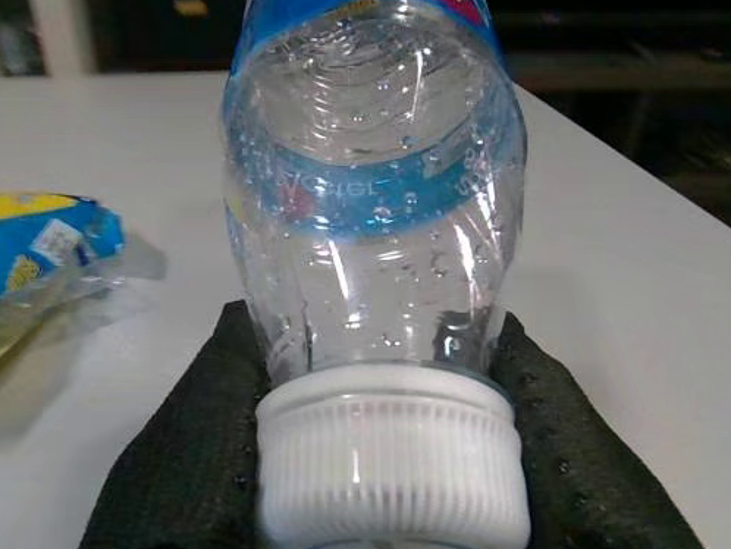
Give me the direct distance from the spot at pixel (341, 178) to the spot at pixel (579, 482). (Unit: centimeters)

~4.9 centimeters

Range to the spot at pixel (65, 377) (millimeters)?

~217 millimeters

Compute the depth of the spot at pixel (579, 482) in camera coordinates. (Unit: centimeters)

~6.2 centimeters

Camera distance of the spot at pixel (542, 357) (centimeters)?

~8.2 centimeters

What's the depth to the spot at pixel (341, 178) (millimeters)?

~86 millimeters

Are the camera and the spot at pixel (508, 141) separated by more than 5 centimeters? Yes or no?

Yes

